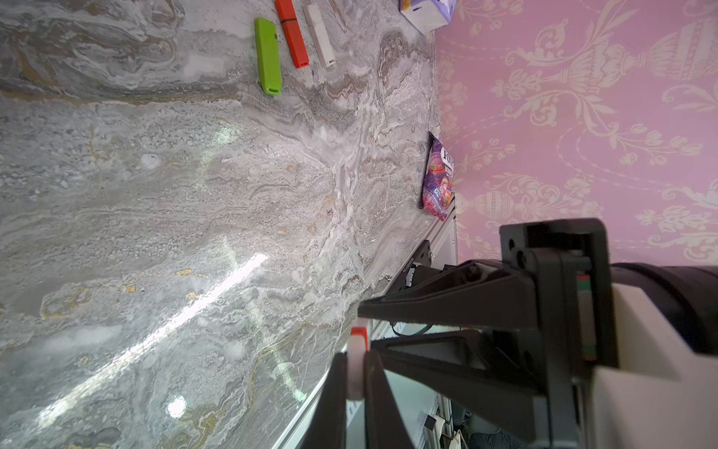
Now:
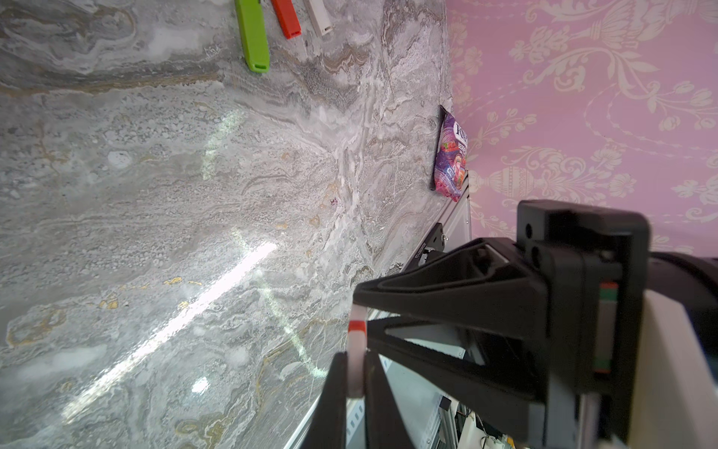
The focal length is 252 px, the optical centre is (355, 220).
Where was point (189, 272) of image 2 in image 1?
[198, 265]
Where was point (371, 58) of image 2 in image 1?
[368, 88]
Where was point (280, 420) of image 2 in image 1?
[269, 420]
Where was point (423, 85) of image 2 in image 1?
[413, 113]
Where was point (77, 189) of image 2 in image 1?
[114, 184]
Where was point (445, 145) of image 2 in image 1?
[433, 168]
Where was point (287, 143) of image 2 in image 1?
[292, 156]
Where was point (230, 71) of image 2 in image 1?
[247, 92]
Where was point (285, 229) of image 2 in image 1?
[285, 233]
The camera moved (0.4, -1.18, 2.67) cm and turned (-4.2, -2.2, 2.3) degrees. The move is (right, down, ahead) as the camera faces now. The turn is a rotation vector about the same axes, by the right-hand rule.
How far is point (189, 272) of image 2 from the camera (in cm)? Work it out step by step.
Same point in image 1: (198, 265)
Lens distortion: small
Corrected for the turn = (198, 265) rotated by (4.2, 2.2, -2.3) degrees = (214, 251)
Shift in x = 214 - 189 = 25 px
Pixels from centre = 214 - 355 = -141 px
Depth = (focal length · move right - pixels from centre · move ahead) / shift = (252 · 0.4 - (-141) · 2.67) / 25 = (100.8 - (-376.47)) / 25 = 477.27 / 25 = 19.1 cm
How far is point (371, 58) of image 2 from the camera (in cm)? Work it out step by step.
Same point in image 1: (368, 88)
Lens distortion: small, but non-square pixels can throw off triangulation
Depth by eye ≈ 32.6 cm
